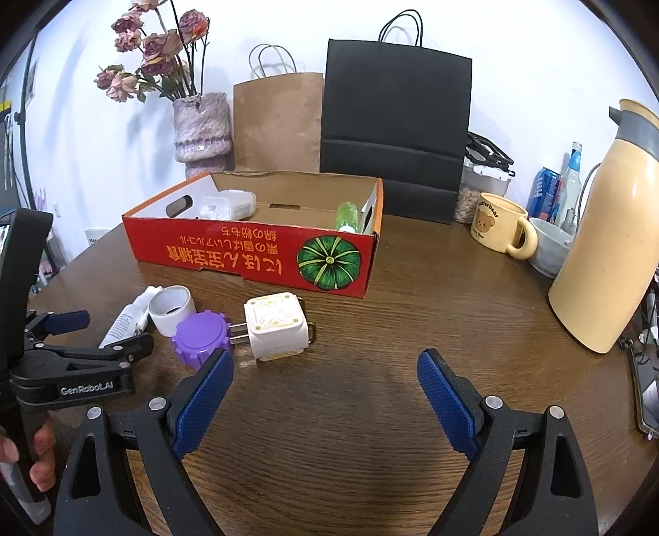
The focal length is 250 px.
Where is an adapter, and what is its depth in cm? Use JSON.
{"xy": [278, 326], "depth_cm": 17.0}
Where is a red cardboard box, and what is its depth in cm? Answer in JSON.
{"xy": [247, 252], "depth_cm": 23.7}
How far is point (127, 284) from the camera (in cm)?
24.8
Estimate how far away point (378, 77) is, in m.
0.310
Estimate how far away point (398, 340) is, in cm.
20.4
